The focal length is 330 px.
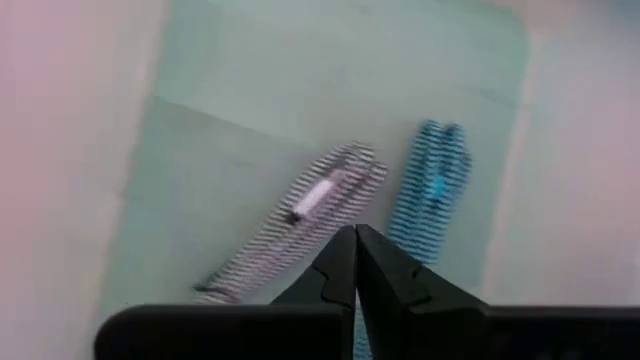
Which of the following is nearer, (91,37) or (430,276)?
(430,276)

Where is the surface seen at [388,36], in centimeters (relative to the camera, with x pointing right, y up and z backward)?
(3.0, 6.4, -14.2)

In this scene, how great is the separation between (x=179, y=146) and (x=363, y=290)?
9.9 cm

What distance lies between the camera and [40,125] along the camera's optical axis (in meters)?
0.137

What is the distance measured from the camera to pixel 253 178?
5.50 inches

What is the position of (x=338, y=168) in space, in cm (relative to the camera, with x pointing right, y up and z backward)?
(0.8, 0.6, -13.7)

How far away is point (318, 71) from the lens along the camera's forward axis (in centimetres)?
14.1

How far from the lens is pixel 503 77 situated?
5.64 inches

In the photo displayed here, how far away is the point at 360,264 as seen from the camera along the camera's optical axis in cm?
8.6

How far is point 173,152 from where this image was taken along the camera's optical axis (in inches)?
5.46

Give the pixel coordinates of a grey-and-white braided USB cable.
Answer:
[319, 206]

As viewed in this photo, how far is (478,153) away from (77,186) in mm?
175

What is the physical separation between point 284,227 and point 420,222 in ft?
0.188

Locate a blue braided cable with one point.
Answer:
[427, 190]

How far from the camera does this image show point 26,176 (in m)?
0.136

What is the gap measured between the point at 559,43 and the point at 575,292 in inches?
4.43

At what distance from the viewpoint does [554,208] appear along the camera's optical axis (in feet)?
0.474
